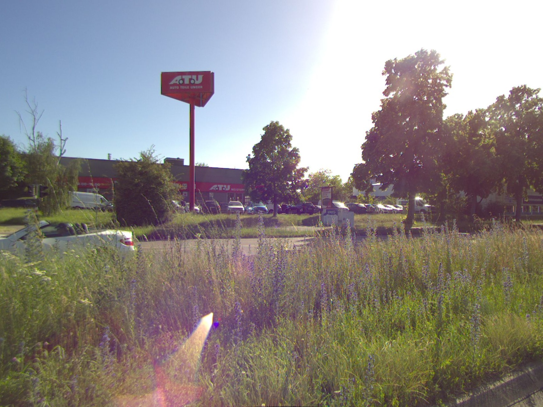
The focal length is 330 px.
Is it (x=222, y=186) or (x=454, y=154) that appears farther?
(x=222, y=186)

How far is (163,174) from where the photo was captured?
27.5 metres

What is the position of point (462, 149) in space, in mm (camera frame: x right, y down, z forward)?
(18290, -5016, 31119)

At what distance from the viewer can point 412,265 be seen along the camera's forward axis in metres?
5.09

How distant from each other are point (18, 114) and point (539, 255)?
124ft

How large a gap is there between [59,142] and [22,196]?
1286 cm

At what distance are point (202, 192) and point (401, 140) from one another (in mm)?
34945

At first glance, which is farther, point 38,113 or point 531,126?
point 531,126

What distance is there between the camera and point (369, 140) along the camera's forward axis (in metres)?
32.9

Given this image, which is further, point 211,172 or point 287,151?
point 211,172

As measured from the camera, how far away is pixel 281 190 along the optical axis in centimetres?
3192

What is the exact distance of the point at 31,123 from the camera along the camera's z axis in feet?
98.8

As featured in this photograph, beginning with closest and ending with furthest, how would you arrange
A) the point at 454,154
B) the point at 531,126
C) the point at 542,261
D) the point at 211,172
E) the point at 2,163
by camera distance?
1. the point at 542,261
2. the point at 454,154
3. the point at 531,126
4. the point at 2,163
5. the point at 211,172

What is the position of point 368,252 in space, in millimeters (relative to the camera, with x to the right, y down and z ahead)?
(1698, 823, 5758)

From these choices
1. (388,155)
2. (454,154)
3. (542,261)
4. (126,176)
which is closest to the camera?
(542,261)

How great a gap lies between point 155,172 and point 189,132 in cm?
888

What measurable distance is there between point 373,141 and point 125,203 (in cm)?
2283

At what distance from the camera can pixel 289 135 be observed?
32.5m

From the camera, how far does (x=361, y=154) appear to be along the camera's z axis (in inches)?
1295

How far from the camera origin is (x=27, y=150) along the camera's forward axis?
29.2 m

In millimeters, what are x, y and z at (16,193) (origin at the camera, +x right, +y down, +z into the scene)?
(-31551, -1188, 43263)

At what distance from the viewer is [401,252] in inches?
200

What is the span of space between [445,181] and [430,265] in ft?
114
